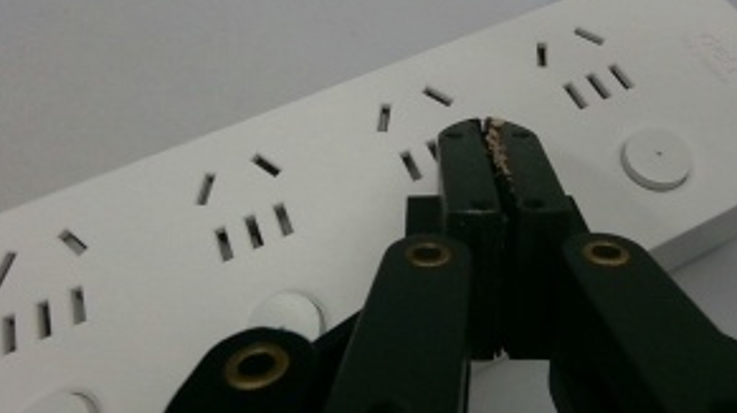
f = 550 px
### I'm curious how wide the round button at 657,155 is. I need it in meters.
Maybe 0.015 m.

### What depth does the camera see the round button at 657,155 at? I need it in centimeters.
The round button at 657,155 sits about 11.8 cm away.

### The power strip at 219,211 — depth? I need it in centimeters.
Estimated at 11.5 cm.

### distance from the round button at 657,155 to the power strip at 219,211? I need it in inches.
Approximately 3.7 in.

